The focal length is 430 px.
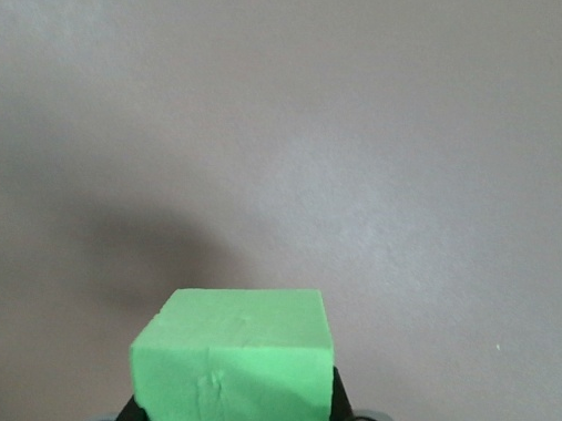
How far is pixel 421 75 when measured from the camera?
0.30m

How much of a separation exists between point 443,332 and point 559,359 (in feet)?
0.30

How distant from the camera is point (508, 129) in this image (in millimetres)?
307

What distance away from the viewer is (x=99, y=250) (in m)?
0.29

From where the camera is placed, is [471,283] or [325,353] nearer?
[325,353]

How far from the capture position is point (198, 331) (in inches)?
4.99

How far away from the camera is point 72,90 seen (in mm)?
288

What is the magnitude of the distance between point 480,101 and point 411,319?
162mm

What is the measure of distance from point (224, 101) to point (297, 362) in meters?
0.22

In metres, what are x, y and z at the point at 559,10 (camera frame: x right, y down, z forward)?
(0.194, -0.140, 0.307)

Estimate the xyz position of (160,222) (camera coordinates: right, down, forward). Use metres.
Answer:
(-0.083, 0.008, 0.294)

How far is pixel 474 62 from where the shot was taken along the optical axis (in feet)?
1.00

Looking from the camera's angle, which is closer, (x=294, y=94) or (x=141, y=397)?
(x=141, y=397)

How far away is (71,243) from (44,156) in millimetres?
61

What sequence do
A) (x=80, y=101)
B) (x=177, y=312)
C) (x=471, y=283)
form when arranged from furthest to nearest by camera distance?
(x=471, y=283)
(x=80, y=101)
(x=177, y=312)

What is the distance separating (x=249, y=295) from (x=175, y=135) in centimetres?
16.7

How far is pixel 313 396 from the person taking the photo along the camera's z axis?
11.6cm

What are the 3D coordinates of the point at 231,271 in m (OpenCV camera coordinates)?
(-0.035, 0.043, 0.298)

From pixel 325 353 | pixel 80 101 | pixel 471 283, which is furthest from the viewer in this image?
pixel 471 283

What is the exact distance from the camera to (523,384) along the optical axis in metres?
0.31

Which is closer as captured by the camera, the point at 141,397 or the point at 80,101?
the point at 141,397

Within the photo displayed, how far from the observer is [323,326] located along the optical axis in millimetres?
130

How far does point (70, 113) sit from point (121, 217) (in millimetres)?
78
